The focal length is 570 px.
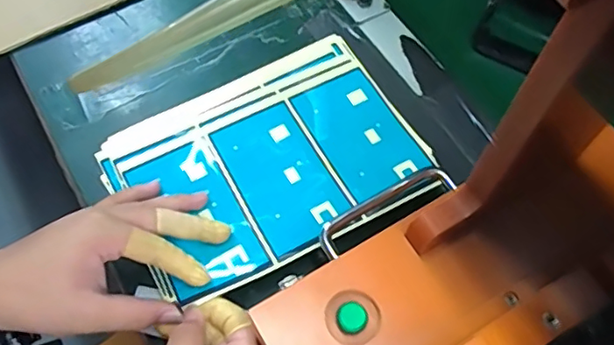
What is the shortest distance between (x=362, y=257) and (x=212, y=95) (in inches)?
9.00

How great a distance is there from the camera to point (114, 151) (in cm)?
46.4

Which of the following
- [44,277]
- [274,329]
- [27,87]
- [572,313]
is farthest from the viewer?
[27,87]

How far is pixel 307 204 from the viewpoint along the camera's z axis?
0.44 metres

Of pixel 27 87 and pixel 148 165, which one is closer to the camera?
pixel 148 165

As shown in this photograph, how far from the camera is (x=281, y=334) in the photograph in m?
0.31

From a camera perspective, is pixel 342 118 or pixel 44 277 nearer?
pixel 44 277

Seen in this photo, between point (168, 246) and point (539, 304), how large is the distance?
23.4 centimetres

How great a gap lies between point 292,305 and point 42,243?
16.8 centimetres

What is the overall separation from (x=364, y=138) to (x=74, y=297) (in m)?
0.25

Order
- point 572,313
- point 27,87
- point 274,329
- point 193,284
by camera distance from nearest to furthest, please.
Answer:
point 572,313, point 274,329, point 193,284, point 27,87

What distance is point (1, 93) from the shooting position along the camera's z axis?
1.54 meters

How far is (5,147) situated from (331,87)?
1.42 m

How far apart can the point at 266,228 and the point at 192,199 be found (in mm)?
61

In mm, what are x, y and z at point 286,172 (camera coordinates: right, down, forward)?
(-16, 0, 455)

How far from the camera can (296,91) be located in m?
0.50

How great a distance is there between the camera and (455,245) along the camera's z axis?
1.101ft

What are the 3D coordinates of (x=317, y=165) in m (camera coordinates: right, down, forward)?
(0.008, -0.005, 0.457)

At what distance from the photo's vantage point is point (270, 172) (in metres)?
0.46

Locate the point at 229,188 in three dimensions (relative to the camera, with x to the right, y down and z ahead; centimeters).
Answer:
(-6.1, 1.3, 45.1)

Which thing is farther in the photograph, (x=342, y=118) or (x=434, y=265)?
(x=342, y=118)

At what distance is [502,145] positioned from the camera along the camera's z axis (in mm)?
263

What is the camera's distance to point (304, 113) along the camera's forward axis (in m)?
0.48
